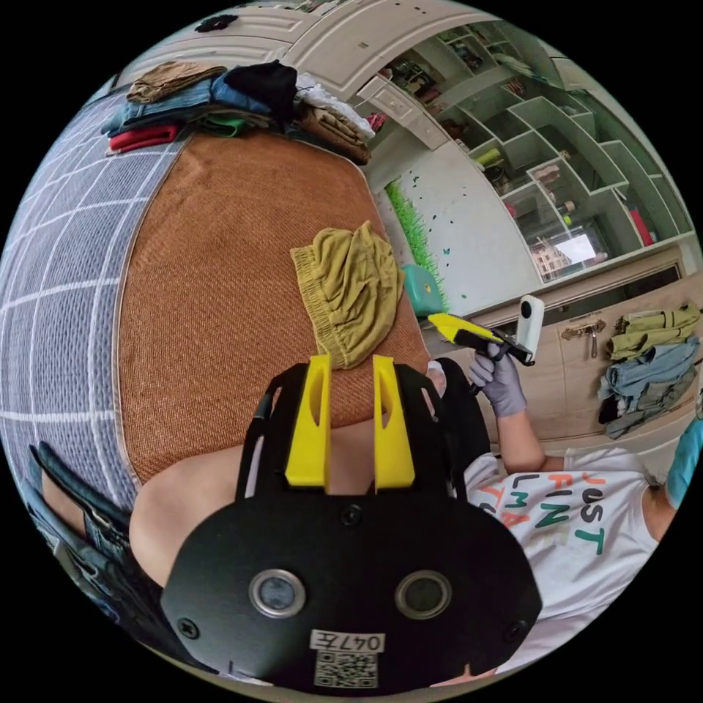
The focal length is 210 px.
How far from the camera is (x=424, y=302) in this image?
166.1 cm

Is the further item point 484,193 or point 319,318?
point 484,193

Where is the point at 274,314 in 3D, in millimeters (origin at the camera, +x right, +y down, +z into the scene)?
(-217, -122, 535)

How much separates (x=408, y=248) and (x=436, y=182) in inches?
36.49

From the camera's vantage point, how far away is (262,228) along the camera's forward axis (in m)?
0.562

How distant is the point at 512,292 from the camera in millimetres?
1562

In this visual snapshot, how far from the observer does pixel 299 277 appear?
60.7 centimetres

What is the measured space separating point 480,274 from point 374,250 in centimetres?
155.0

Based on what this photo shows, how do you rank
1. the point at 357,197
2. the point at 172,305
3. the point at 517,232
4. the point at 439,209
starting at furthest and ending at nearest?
the point at 439,209
the point at 517,232
the point at 357,197
the point at 172,305

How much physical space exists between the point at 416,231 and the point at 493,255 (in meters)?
1.000

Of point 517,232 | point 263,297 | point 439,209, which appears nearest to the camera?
point 263,297

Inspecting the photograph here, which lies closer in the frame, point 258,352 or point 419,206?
point 258,352

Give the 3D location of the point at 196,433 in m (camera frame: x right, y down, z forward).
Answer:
(-0.347, 0.165, 0.359)

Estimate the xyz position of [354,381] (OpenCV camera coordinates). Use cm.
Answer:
(0.2, 6.8, 63.7)

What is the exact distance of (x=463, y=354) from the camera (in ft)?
5.824

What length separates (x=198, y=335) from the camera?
40.6 cm

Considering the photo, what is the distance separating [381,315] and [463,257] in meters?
1.745

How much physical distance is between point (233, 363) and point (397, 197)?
296.6 centimetres

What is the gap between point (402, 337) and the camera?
2.738 feet

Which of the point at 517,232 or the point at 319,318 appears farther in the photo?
the point at 517,232

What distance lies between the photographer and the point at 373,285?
0.775m

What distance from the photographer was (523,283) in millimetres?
1457

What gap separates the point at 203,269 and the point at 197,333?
181 mm
